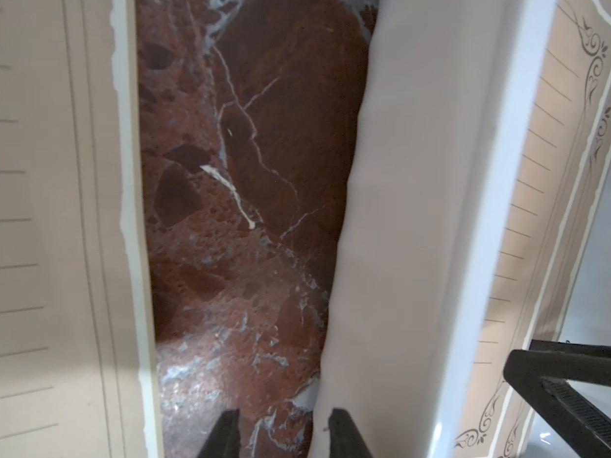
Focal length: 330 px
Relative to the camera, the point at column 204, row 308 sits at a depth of 11 centimetres.
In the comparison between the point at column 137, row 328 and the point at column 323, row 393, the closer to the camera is the point at column 137, row 328.
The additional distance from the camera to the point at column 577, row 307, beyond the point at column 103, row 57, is 15 centimetres.
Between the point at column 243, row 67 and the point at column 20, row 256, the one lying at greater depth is the point at column 243, row 67.
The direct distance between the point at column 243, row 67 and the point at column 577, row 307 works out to 26 centimetres.
